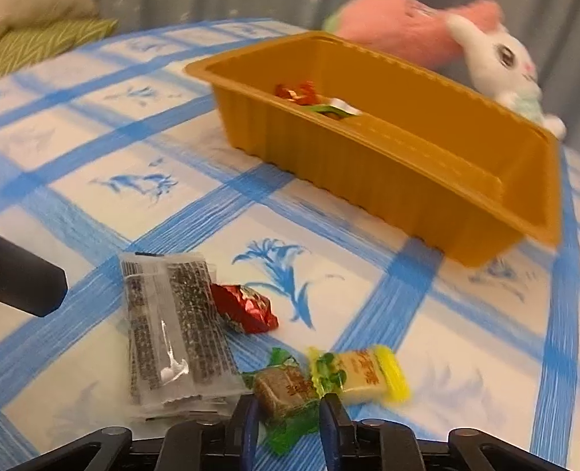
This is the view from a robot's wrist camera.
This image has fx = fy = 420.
What depth does the camera see the green-wrapped brown candy seen at (284, 396) at in centimetres? Reply in plain English.
The estimated depth of the green-wrapped brown candy seen at (284, 396) from the camera is 14.1 centimeters.
What depth does the camera see the red candy seen at (245, 308) at in centimetres? Reply in plain English.
The estimated depth of the red candy seen at (245, 308) from the camera is 18.2 centimeters.
What depth does the camera see the yellow candy seen at (365, 372) at in centimetres? Reply in plain English.
The estimated depth of the yellow candy seen at (365, 372) from the camera is 17.4 centimeters.
What depth does the camera see the point at (303, 63) at in centimetres? Reply in plain English.
The estimated depth of the point at (303, 63) from the camera is 40.6 centimeters.
What depth does the camera see the point at (245, 131) at in centimetres? Reply in plain English.
The estimated depth of the point at (245, 131) from the camera is 30.6 centimeters.
What depth does the camera see the point at (579, 303) at in centimetres? Reply in plain English.
The estimated depth of the point at (579, 303) from the camera is 27.3 centimeters.
i need the depth for the point at (371, 336)
Give it in centimetres. Reply in plain English.
Along the camera's viewing axis, the point at (371, 336) is 20.8 centimeters out.
Distance, the point at (359, 177) to the point at (579, 303) in centimetres? Reply in plain English.
distance from the point at (359, 177) to the point at (579, 303) is roughly 19.6 centimeters
